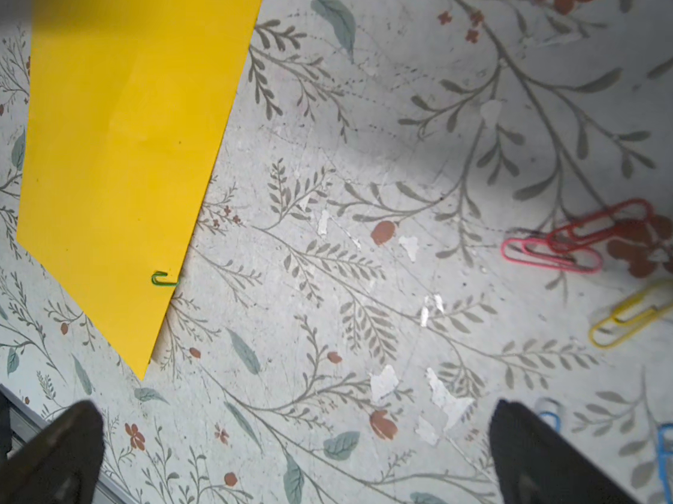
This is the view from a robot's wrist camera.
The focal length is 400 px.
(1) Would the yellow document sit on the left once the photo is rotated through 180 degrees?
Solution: No.
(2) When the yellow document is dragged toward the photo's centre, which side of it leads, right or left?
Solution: Right.
